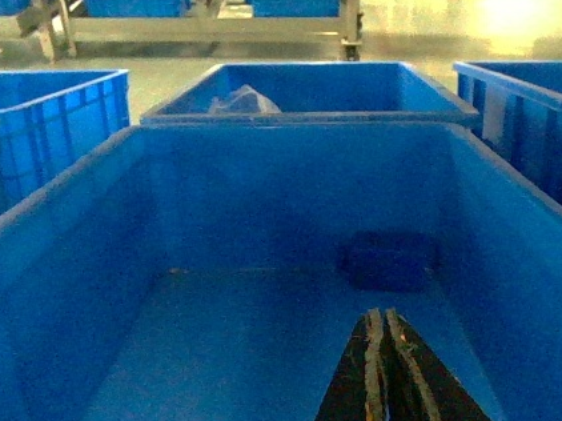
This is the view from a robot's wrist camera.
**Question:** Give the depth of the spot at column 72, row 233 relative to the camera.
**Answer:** 380 mm.

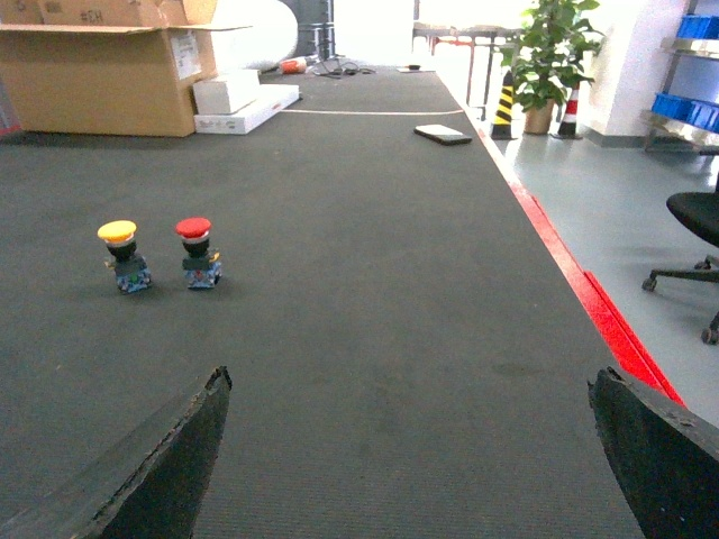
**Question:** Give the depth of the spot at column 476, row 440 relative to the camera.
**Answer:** 353 mm.

